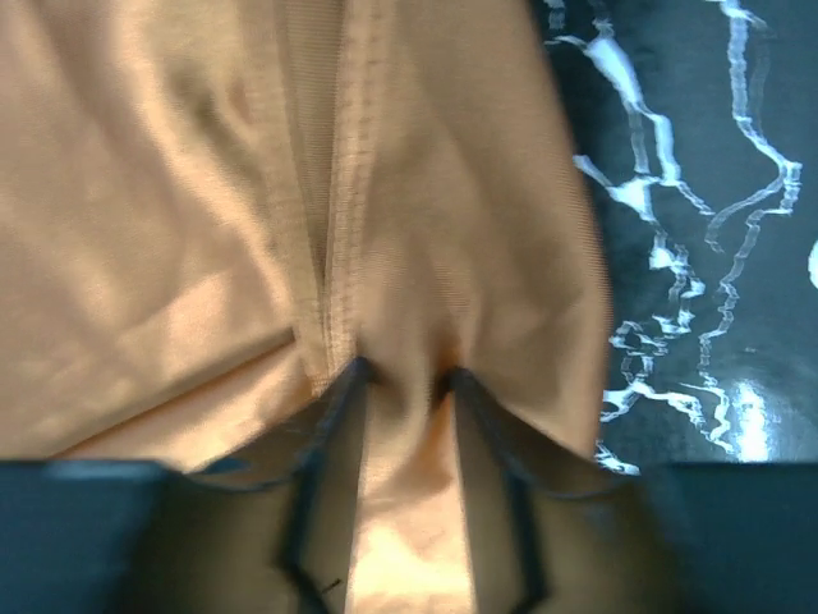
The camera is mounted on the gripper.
Measure the sideways offset of the cloth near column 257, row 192 from the jaws. In mm, please. -> left 41
Range to the cloth (mm)? Number only. -> 138
